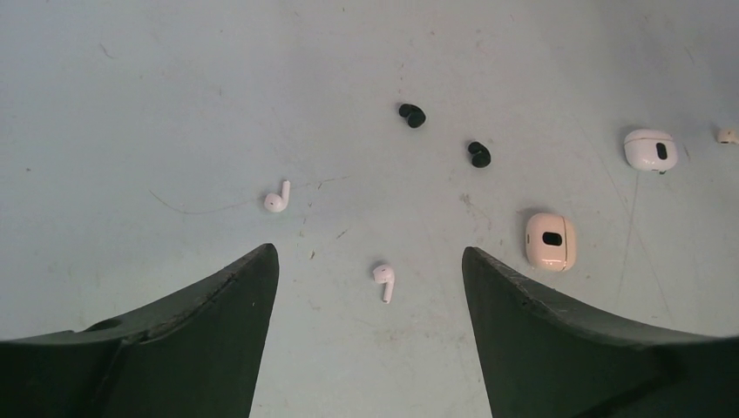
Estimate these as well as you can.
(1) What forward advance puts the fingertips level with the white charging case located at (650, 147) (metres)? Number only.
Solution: 0.212
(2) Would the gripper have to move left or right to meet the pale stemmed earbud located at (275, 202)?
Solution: left
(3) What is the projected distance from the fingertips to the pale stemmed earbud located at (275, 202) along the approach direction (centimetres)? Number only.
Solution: 12.5
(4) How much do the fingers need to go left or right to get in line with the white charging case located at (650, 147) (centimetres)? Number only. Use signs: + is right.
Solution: 29.2
